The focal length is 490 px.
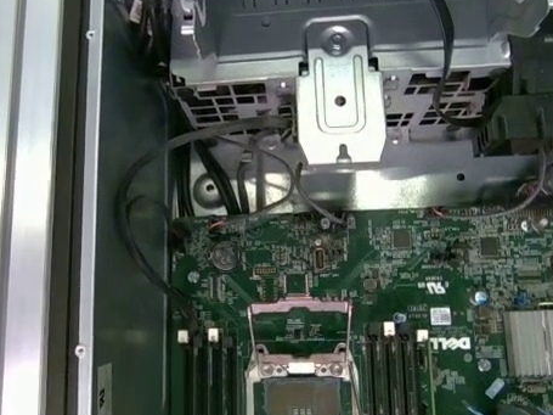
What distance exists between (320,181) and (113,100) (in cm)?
17.7

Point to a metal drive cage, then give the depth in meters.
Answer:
(337, 33), 0.286 meters

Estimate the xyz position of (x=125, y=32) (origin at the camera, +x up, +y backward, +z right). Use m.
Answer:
(0.094, -0.262, -0.081)

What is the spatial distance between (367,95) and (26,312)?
0.301 metres

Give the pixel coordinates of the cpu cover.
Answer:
(300,307)

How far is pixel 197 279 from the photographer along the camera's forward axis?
0.340m

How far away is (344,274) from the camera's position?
0.336 meters

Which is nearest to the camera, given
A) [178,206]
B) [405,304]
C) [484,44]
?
[484,44]

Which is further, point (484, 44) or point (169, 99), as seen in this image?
point (169, 99)

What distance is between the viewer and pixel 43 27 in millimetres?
425

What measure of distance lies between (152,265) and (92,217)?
115 mm

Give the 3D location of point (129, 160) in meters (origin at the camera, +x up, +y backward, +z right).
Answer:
(0.026, -0.266, -0.082)

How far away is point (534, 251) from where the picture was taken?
33.3 centimetres

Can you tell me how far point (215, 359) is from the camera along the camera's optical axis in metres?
0.323

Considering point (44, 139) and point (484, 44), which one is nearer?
point (484, 44)

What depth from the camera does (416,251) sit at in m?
0.337

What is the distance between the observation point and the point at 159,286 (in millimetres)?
264

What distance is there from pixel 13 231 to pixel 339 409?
288mm

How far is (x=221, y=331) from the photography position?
328 mm
